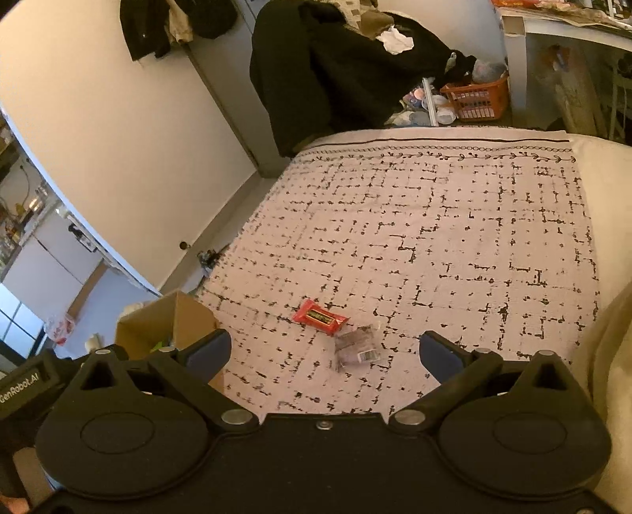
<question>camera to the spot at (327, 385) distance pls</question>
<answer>I'd say 29.4 centimeters.</answer>
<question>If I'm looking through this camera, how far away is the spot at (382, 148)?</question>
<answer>The spot at (382, 148) sits about 52.1 centimeters away.</answer>
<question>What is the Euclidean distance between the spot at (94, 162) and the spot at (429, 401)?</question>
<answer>It's about 135.1 centimeters.</answer>
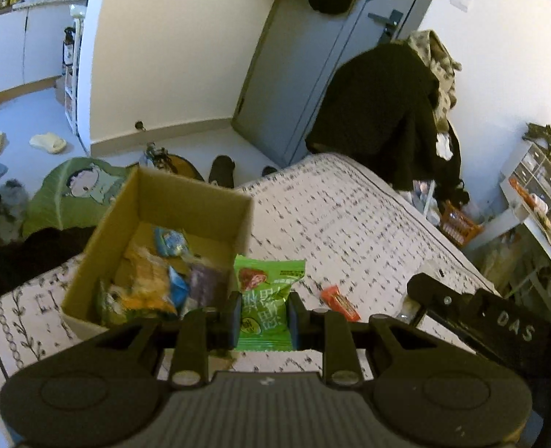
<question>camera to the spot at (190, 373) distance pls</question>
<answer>I'd say 5.9 centimeters.</answer>
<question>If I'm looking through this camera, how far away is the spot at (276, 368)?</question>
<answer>The spot at (276, 368) sits about 27.5 centimeters away.</answer>
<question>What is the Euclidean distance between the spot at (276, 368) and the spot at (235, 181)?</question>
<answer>It's about 102.9 centimeters.</answer>
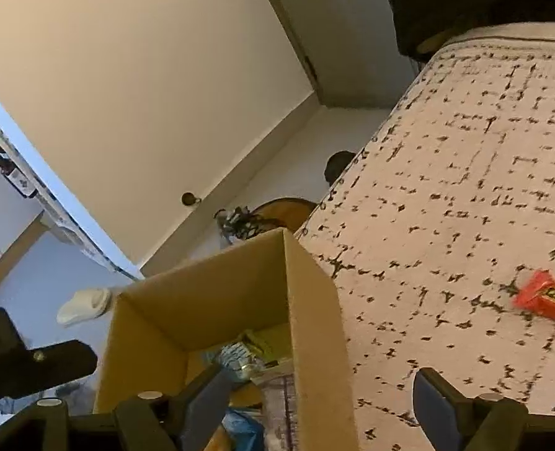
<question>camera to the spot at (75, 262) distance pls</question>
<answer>I'd say 166.1 centimeters.</answer>
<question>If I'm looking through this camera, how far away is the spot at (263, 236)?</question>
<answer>The spot at (263, 236) sits about 30.1 centimeters away.</answer>
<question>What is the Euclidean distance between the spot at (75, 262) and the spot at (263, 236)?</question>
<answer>It's about 156.8 centimeters.</answer>
